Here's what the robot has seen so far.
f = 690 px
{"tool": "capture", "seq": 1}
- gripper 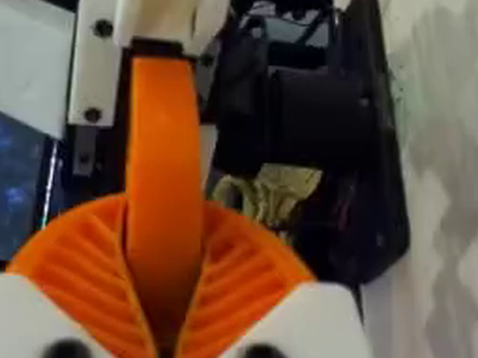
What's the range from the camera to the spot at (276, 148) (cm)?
I'd estimate 43.6 centimetres.
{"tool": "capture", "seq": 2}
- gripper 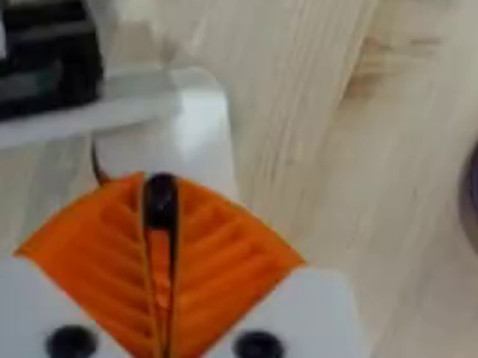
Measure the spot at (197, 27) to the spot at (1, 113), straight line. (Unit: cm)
21.4 centimetres or so.
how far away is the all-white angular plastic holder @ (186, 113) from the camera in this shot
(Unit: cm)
Maybe 19.5 centimetres.
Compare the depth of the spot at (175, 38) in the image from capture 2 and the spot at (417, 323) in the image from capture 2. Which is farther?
I think the spot at (417, 323) in the image from capture 2.
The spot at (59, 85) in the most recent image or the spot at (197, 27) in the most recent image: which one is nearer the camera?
Pretty sure it's the spot at (59, 85) in the most recent image.
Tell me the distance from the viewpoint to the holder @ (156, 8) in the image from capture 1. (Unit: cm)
22.2 centimetres.
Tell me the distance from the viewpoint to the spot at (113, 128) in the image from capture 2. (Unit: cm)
The spot at (113, 128) in the image from capture 2 sits about 19.4 centimetres away.
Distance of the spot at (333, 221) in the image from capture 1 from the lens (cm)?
I'd say 48.0 centimetres.
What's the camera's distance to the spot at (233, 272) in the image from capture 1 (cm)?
The camera is 16.6 centimetres from the spot at (233, 272) in the image from capture 1.
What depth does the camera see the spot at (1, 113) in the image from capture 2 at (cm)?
Roughly 17.3 centimetres.
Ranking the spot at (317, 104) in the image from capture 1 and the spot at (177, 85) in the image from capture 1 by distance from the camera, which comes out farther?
The spot at (317, 104) in the image from capture 1, it's more distant.
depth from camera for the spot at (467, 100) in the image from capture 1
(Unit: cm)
Looks like 36.4 centimetres.
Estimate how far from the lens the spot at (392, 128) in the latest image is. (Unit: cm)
It's roughly 42.5 centimetres from the lens.
